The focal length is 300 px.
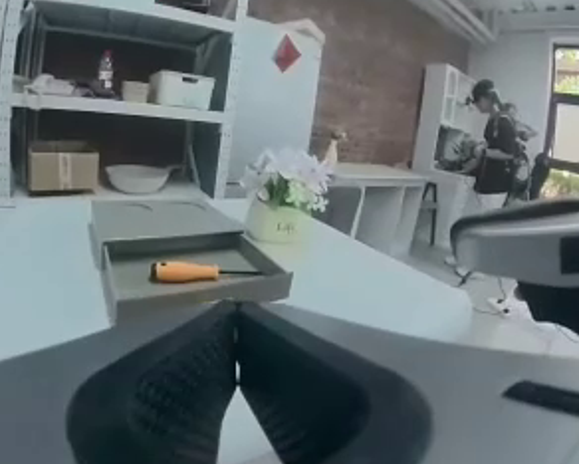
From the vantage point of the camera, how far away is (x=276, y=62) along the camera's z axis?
1351 mm

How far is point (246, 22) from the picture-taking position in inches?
46.46

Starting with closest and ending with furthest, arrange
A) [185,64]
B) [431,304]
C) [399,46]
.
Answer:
[431,304], [185,64], [399,46]

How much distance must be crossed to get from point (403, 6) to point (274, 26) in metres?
2.23

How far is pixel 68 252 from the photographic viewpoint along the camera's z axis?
1.311ft

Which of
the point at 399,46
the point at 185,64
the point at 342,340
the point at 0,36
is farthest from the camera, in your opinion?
the point at 399,46

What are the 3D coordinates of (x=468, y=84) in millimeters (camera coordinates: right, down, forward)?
(2239, -1639, 3167)

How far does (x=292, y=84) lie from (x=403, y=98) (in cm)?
199.7

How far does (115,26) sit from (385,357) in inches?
66.41

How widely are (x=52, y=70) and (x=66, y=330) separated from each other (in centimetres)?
167.6

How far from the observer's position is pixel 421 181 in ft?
8.37

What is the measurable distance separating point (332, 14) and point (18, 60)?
7.629 ft

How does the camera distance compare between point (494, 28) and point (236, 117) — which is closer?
point (236, 117)

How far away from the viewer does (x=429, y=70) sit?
2968 millimetres

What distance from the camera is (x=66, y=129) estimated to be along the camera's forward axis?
4.362ft

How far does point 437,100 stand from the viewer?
9.754ft

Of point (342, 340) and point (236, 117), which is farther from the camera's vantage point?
point (236, 117)

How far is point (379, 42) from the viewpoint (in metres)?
2.50

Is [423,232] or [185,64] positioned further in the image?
[423,232]

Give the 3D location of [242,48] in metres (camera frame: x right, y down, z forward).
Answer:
(-0.197, -0.863, 1.228)

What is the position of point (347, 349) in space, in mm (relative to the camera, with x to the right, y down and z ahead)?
(16, 32, 83)

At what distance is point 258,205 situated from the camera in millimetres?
592

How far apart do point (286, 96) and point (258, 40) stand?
326mm
